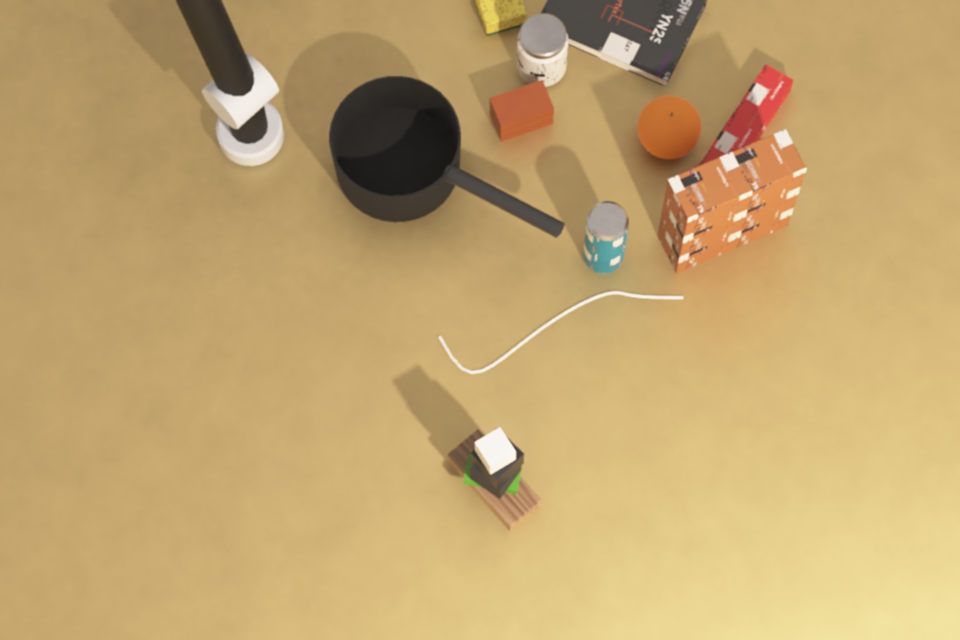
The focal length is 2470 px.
**Question:** How far is the pot at pixel column 409, row 154 from me, looking through this camera? No need to be exact.
**Answer:** 326 centimetres

**Question:** For this image, determine the depth of the spot at column 374, row 279. No need to be exact.
**Answer:** 321 centimetres

**Question:** Please report the distance between the lens and the spot at column 633, row 29. No need to be exact.
**Answer:** 330 centimetres

**Question:** Need depth of the spot at column 368, row 95 from the camera. No need to be exact.
**Answer:** 323 centimetres

